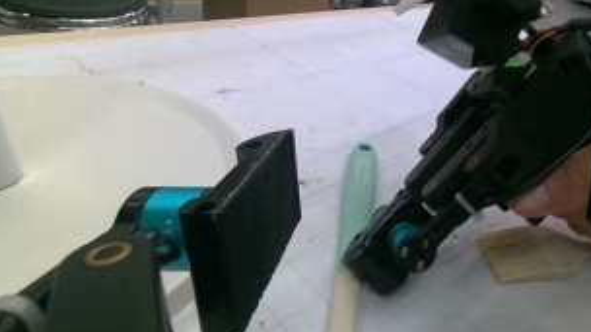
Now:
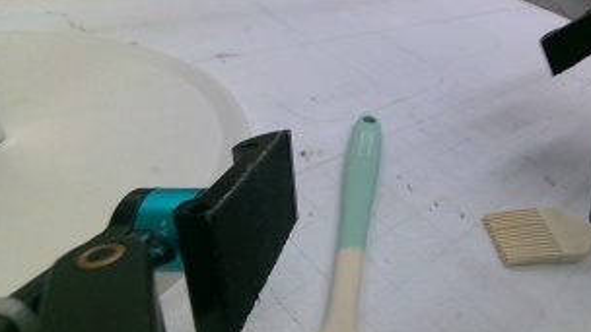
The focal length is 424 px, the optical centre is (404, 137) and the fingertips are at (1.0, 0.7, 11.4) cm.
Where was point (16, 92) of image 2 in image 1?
[31, 133]
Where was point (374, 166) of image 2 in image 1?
[370, 191]
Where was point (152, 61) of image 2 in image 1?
[158, 99]
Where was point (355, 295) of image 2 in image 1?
[353, 316]
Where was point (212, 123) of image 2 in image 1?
[215, 156]
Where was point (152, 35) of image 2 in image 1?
[157, 74]
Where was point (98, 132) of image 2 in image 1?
[108, 169]
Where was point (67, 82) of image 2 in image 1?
[78, 122]
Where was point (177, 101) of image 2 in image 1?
[182, 136]
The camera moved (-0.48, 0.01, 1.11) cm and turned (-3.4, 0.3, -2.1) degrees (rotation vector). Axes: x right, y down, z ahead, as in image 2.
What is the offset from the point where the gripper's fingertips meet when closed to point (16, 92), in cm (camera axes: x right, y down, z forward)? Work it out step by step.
Same point in image 1: (31, 133)
Lens distortion: small, but the parallax is too slight for a reliable depth
Depth ≈ 19.6 cm
Right of the camera ≈ -18.2 cm
Down from the camera ≈ -2.1 cm
From the fingertips = (right, down, depth) − fingertips = (-18.2, -2.1, 19.6) − (1.0, 0.7, 11.4) = (-19.2, -2.8, 8.2) cm
Between the fingers? no
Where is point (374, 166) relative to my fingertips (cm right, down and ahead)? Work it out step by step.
Same point in image 1: (370, 191)
Lens distortion: small
Corrected for the turn = (370, 191) rotated by (3.4, -0.3, 2.1) degrees = (366, 164)
Parallax in x = 366 − 374 = -8 px, too small to triangulate
Depth ≈ 22.8 cm
Right of the camera = (x − centre x) × depth ÷ focal length = (374 − 404) × 22.8 ÷ 424 = -1.6 cm
Down from the camera = (y − centre y) × depth ÷ focal length = (166 − 137) × 22.8 ÷ 424 = 1.6 cm
From the fingertips = (right, down, depth) − fingertips = (-1.6, 1.6, 22.8) − (1.0, 0.7, 11.4) = (-2.6, 0.9, 11.4) cm
Between the fingers? no
